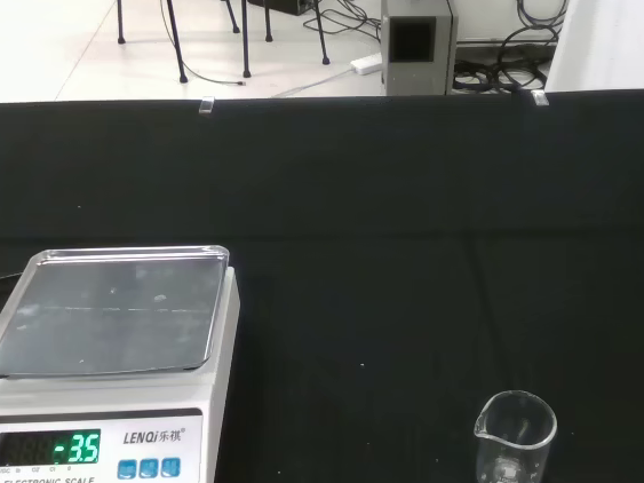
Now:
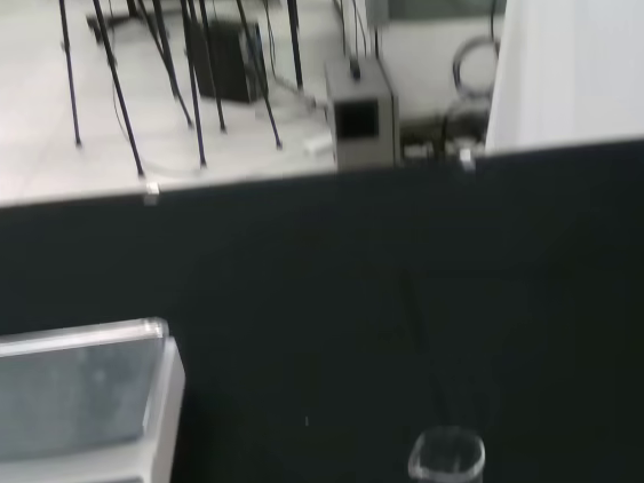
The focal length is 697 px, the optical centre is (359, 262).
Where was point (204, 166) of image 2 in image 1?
[247, 77]
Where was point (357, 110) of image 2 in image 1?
[413, 30]
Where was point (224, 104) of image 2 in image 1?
[272, 12]
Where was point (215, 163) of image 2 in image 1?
[259, 74]
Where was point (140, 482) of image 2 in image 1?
[198, 413]
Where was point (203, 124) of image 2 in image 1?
[249, 32]
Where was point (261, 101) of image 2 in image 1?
[310, 12]
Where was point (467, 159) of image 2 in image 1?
[540, 96]
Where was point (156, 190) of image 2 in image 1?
[210, 102]
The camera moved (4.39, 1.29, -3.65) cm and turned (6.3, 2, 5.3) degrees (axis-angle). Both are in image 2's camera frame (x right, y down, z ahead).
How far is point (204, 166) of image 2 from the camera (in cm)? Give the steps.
Match in image 1: (247, 77)
Lens distortion: small
With the camera's turn undone = (247, 77) rotated by (-6.3, -2, -5.3) degrees = (212, 168)
Disparity in x = 212 - 204 = 8 px, too small to triangulate
Depth ~ 277.7 cm
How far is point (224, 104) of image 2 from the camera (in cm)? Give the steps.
Match in image 1: (272, 12)
Lens distortion: small
With the camera's turn undone = (272, 12) rotated by (-6.3, -2, -5.3) degrees = (232, 104)
Disparity in x = 232 - 224 = 8 px, too small to triangulate
Depth ~ 330.4 cm
